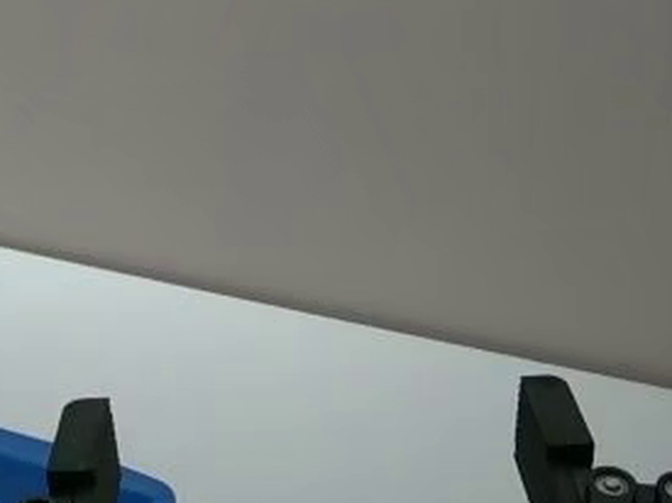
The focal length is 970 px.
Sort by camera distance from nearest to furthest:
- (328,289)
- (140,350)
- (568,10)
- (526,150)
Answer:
1. (568,10)
2. (526,150)
3. (140,350)
4. (328,289)

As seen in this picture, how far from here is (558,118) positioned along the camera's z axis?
54.0 cm

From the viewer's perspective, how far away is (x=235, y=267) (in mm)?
651

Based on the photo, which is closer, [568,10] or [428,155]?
[568,10]

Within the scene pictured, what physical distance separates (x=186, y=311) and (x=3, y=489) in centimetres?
23.5

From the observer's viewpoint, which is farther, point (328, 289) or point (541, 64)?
point (328, 289)

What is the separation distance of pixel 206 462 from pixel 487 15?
0.28 meters

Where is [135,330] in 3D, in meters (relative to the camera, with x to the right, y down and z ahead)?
(-0.127, 0.049, 0.609)

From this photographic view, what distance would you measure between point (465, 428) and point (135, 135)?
281 millimetres

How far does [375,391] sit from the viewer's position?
22.28 inches

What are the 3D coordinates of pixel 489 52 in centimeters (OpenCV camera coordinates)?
(8.6, -11.2, 53.5)

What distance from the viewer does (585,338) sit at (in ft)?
1.96

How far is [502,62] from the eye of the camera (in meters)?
0.54

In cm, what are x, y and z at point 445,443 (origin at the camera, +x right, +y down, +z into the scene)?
(5.9, 10.2, 53.1)

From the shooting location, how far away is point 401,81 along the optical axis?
0.56 m

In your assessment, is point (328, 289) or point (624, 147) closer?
point (624, 147)

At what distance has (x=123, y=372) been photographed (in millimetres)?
572

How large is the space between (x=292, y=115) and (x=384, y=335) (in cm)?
15.0

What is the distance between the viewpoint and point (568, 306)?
0.59 metres

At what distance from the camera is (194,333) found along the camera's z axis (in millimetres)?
610

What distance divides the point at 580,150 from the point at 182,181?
0.840 feet

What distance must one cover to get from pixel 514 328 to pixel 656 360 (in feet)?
0.28

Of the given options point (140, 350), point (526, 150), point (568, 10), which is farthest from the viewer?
point (140, 350)
